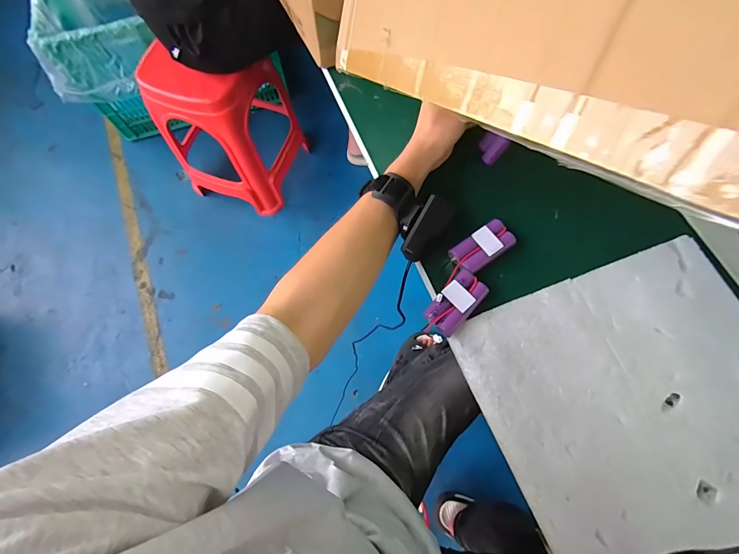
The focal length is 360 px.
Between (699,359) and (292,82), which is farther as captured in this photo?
(292,82)

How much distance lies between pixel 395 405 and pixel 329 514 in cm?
25.6

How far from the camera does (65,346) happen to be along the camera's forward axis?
1121 millimetres

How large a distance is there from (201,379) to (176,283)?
1.07 meters

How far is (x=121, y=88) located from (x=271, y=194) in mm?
542

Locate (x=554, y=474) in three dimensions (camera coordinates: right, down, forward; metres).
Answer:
(0.163, 0.174, 0.317)

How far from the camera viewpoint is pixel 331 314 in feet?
1.04

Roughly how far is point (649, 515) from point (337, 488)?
293mm

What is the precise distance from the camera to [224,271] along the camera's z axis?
1209mm

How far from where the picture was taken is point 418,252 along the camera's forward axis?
1.253ft

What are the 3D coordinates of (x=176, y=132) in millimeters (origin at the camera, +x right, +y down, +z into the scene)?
(-695, -521, 1294)

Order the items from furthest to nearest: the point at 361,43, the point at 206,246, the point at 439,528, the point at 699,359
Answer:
the point at 206,246
the point at 439,528
the point at 699,359
the point at 361,43

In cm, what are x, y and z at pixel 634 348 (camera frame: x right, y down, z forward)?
(25.8, 6.9, 34.9)

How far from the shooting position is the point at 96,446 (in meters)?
0.17

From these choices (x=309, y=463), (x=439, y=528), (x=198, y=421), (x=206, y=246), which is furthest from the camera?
(x=206, y=246)

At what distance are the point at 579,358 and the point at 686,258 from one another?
16.4 cm

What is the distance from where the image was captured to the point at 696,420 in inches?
12.96

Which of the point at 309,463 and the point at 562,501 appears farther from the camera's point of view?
the point at 309,463

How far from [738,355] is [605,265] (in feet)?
0.46

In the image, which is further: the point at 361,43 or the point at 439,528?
the point at 439,528

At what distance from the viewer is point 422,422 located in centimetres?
53.4

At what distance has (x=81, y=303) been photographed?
107.2 centimetres

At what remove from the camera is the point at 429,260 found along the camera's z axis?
1.277 ft
